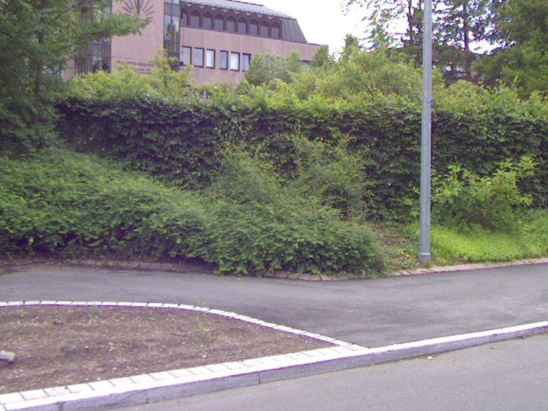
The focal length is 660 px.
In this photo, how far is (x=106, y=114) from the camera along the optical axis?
11.6 m

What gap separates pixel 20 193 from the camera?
9.29 metres

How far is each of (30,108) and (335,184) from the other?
197 inches

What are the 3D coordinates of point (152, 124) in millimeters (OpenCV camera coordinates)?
(-2201, -1401, 11633)

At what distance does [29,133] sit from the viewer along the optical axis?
1038cm

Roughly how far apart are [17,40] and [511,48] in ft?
77.4

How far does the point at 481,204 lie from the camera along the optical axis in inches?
454

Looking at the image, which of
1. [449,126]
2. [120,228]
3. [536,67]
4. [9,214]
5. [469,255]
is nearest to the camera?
[9,214]

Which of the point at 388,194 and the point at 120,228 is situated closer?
the point at 120,228

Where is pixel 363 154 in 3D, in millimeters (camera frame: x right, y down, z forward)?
(1536, -855, 11671)

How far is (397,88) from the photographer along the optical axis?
14.6m

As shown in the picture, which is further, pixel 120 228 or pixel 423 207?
pixel 423 207

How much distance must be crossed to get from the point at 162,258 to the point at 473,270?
441cm

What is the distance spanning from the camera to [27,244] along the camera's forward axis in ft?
30.0

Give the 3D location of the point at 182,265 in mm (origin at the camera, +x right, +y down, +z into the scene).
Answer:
(-1264, 780, 8881)

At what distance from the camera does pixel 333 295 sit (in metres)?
7.40

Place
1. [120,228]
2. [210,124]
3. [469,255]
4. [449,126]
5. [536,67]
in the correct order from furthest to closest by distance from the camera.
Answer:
1. [536,67]
2. [449,126]
3. [210,124]
4. [469,255]
5. [120,228]

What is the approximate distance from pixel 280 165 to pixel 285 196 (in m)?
2.43

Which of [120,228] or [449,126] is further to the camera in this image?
[449,126]

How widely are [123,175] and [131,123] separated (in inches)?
52.7

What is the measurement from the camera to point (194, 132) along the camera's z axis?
1161cm

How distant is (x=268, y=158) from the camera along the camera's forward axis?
38.9ft

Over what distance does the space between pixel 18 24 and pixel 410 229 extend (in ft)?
23.0
